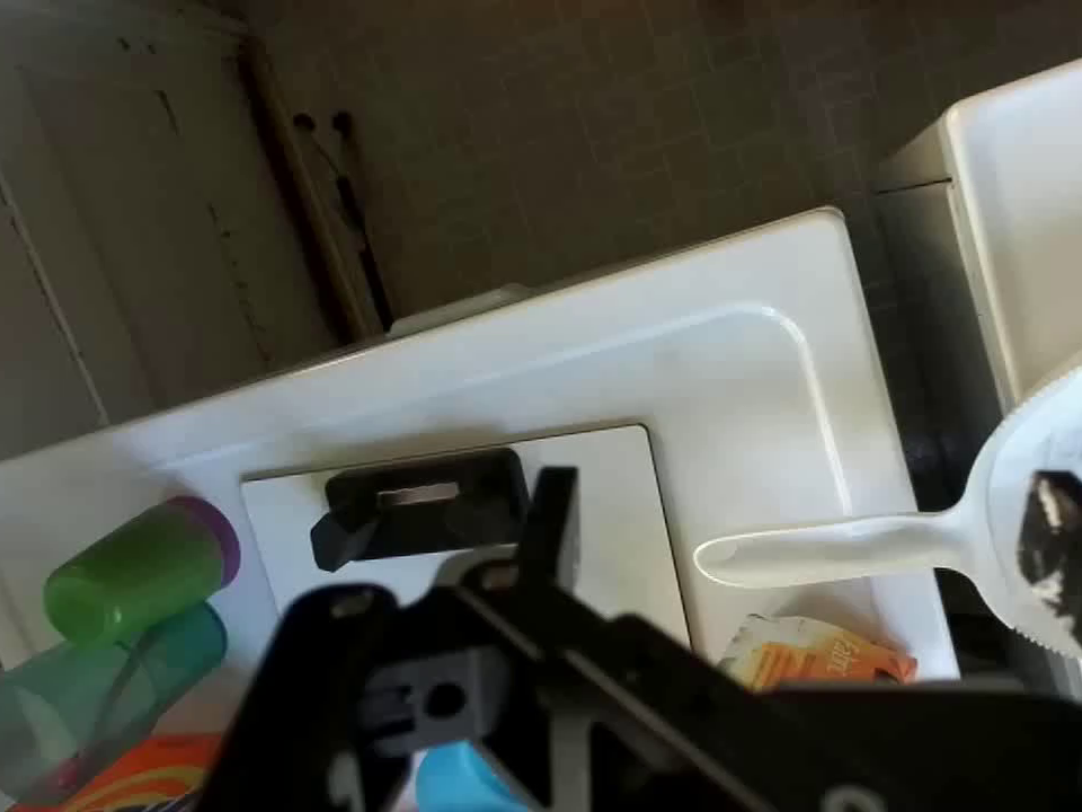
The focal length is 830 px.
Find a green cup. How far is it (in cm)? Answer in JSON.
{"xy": [141, 571], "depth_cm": 54.7}
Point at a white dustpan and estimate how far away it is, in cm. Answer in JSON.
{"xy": [850, 549], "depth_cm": 43.1}
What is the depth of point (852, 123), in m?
1.299
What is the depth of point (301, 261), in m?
1.553
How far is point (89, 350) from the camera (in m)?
1.101
